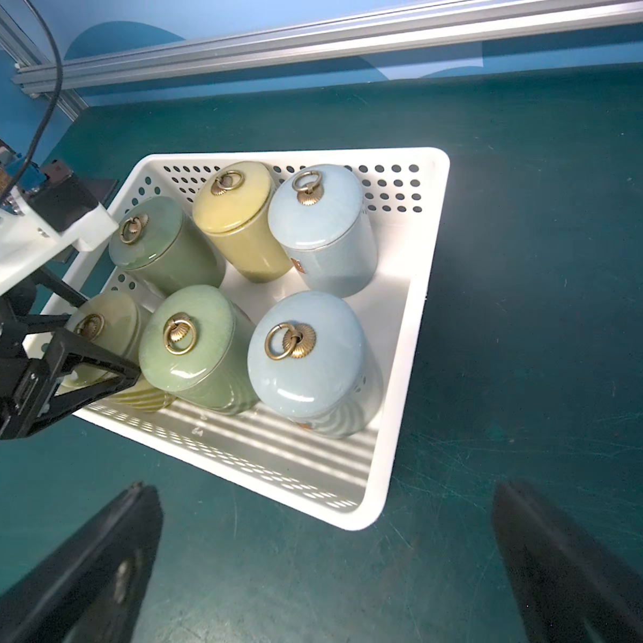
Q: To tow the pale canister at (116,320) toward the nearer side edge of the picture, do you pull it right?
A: no
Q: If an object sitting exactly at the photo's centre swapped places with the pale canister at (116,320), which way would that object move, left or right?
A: left
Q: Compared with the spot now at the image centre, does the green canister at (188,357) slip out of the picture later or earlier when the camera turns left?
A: later
